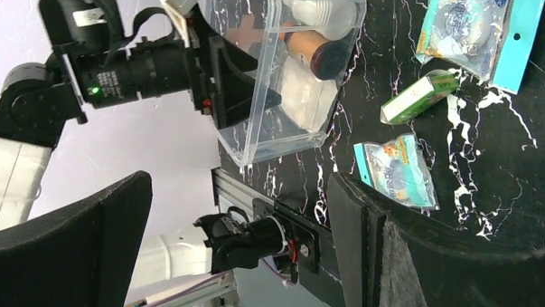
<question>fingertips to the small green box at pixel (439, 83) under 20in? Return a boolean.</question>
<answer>True</answer>
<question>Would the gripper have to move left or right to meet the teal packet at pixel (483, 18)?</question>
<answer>Right.</answer>
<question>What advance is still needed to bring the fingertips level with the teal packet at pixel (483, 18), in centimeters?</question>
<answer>14.6cm.</answer>
